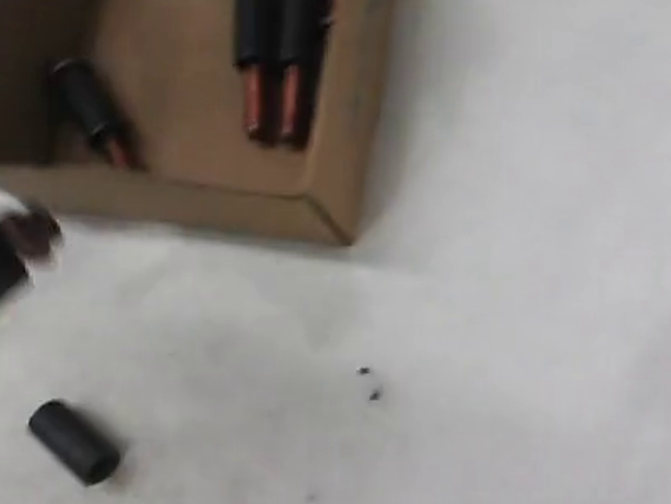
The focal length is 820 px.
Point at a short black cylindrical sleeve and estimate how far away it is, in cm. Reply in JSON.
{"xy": [76, 441], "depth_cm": 31.9}
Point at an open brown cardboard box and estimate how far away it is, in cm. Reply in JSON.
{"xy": [184, 196], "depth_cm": 29.3}
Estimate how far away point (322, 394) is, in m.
0.311
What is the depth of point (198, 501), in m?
0.313
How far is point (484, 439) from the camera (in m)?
0.295
